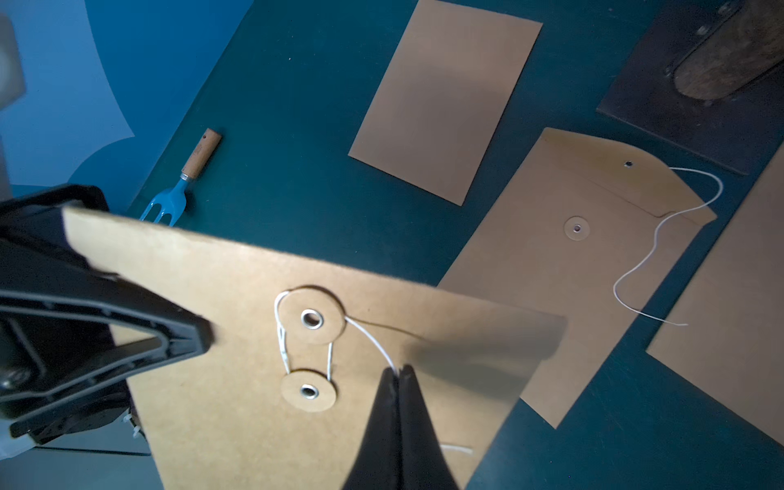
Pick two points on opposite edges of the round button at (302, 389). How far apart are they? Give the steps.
True span ≈ 2.5 cm
Edges: (281, 385), (336, 396)
Span in pixels = √((336 − 281)² + (396 − 385)²) = 56 px
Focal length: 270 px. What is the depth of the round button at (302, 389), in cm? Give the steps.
Depth = focal length × true span ÷ span in pixels = 270 × 2.5 ÷ 56 = 12.1 cm
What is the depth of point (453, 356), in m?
0.10
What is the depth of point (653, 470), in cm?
25.2
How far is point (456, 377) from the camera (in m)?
0.10
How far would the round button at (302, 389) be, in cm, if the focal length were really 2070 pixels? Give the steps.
Depth = focal length × true span ÷ span in pixels = 2070 × 2.5 ÷ 56 = 92.4 cm
